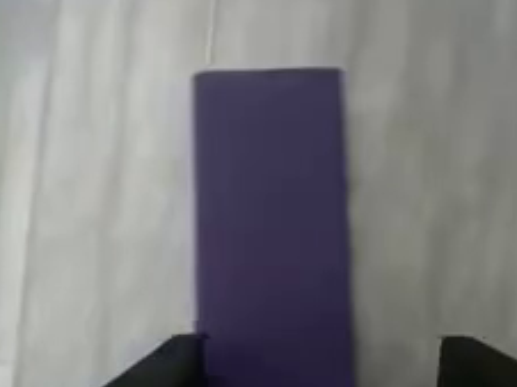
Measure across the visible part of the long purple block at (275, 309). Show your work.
Actual size ~ 2.7 cm
Opposite edges: (197, 312), (350, 308)
Apparent size = sqrt((350 - 197)**2 + (312 - 308)**2) = 153 px
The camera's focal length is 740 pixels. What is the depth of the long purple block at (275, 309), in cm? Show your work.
Distance = focal length * actual size / apparent size = 740 * 2.7 / 153 = 13.1 cm
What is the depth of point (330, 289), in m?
0.130
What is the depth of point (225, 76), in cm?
13.5
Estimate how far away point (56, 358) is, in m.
0.130
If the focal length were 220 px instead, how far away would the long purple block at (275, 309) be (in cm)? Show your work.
Distance = focal length * actual size / apparent size = 220 * 2.7 / 153 = 3.9 cm
